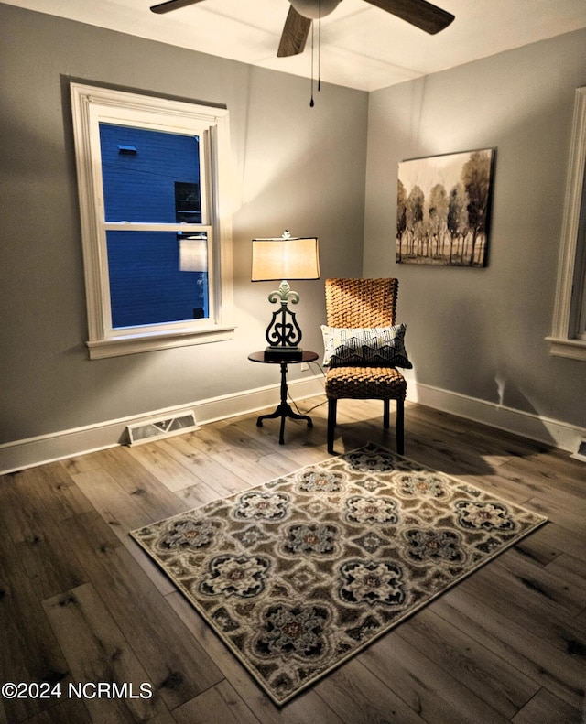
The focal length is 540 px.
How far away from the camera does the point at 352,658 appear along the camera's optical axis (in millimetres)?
1765

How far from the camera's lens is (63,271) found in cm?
312

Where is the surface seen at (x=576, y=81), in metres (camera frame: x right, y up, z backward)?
(1.63, 1.62, -3.12)

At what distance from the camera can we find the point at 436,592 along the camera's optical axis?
2072 millimetres

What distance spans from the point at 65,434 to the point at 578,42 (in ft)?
12.3

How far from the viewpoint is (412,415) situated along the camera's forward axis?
13.4 ft

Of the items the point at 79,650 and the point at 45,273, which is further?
the point at 45,273

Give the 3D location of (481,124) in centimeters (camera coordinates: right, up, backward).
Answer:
(127, 161, -366)

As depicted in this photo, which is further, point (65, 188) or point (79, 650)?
point (65, 188)

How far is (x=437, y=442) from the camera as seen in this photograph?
3.55 metres

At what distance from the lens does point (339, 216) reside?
4.45 meters

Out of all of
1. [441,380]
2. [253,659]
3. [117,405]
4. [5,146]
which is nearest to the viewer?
[253,659]

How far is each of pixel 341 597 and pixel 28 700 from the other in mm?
1067

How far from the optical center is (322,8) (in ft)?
6.56

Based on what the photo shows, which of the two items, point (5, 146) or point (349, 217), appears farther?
point (349, 217)

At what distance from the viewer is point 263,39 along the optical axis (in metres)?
3.26

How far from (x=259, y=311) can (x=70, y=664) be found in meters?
2.76

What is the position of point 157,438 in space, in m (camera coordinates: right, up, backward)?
(-0.90, -0.51, -3.59)

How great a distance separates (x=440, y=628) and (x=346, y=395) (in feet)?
5.18

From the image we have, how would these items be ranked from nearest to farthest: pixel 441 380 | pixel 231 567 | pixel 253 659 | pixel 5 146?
1. pixel 253 659
2. pixel 231 567
3. pixel 5 146
4. pixel 441 380

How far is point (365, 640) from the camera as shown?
183 cm

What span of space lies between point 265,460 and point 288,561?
3.45 ft

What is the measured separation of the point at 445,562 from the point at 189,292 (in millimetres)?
2529
